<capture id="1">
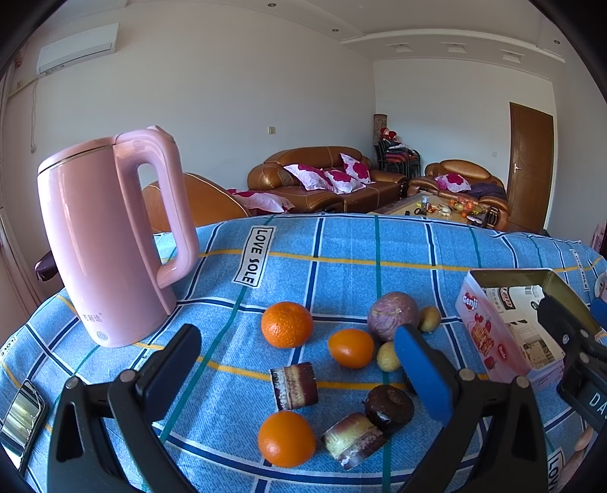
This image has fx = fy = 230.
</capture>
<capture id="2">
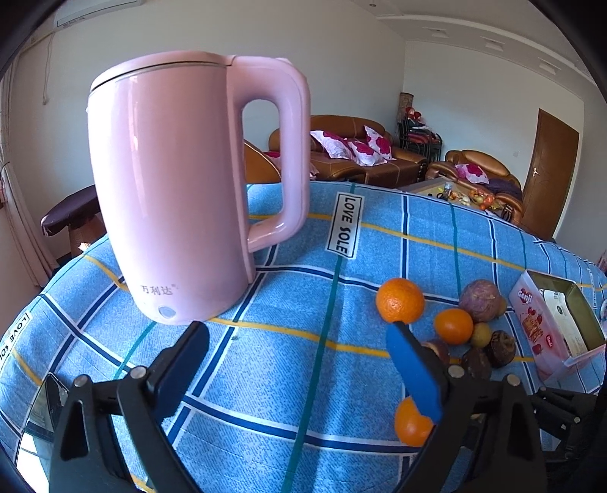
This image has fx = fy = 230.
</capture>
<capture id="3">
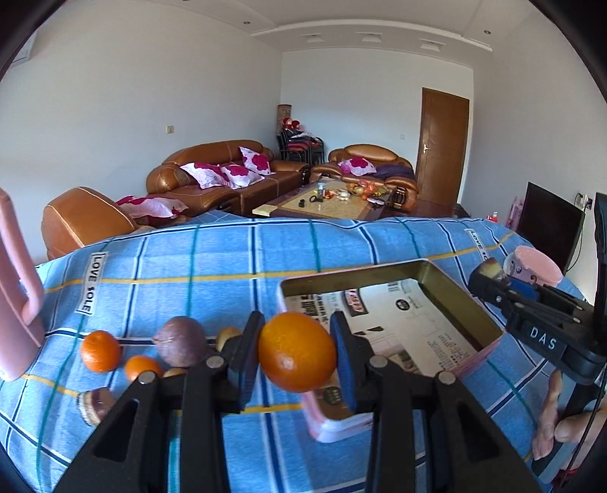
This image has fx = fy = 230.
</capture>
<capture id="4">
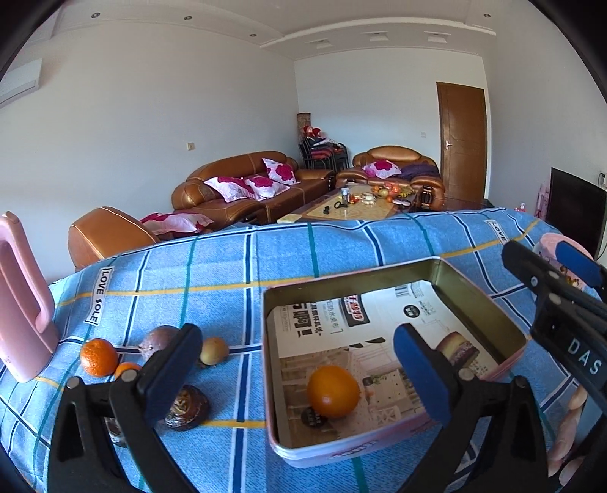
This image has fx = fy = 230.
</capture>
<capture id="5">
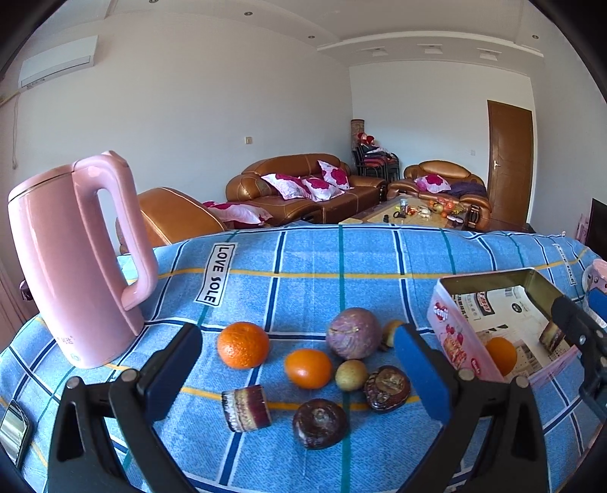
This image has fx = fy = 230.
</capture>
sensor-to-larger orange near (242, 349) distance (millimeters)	177
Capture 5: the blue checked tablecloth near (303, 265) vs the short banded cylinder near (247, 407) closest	short banded cylinder
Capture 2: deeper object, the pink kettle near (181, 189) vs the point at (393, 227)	point at (393, 227)
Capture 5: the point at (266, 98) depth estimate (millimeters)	2354
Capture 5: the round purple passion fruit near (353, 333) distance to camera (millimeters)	170
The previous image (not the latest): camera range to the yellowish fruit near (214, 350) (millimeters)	183
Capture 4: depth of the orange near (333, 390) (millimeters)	129
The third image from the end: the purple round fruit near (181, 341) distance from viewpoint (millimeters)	160
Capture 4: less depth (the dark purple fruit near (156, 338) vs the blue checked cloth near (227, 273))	dark purple fruit
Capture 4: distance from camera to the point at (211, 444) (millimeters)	118
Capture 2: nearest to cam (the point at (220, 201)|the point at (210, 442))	point at (210, 442)
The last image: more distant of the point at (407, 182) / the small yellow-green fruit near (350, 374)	point at (407, 182)
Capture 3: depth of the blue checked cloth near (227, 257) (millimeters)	276
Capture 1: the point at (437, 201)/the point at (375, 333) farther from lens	point at (437, 201)
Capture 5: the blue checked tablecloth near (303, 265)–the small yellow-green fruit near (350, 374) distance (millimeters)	154
